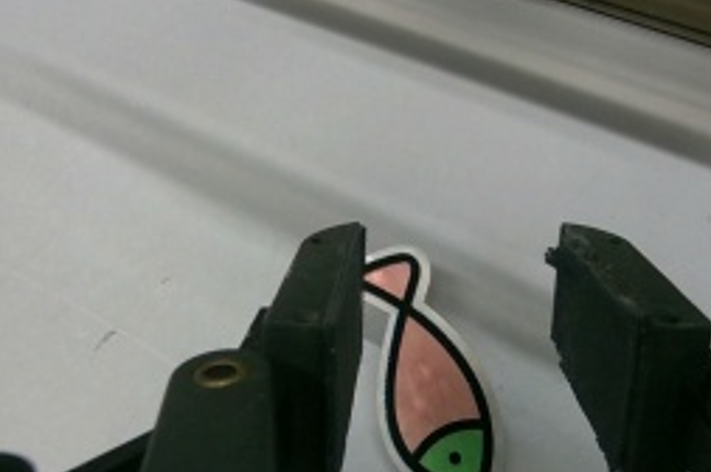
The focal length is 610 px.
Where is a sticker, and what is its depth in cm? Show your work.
Pixel: (442, 425)
Endpoints: (380, 389), (475, 373)
Apparent size = √((475 - 380)² + (389 - 373)²) = 96 px
Actual size ≈ 2.1 cm
Depth = focal length × actual size / apparent size = 610 × 2.1 / 96 = 13.3 cm
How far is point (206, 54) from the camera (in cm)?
19.3
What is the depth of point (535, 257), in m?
0.149
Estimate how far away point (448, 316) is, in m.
0.143
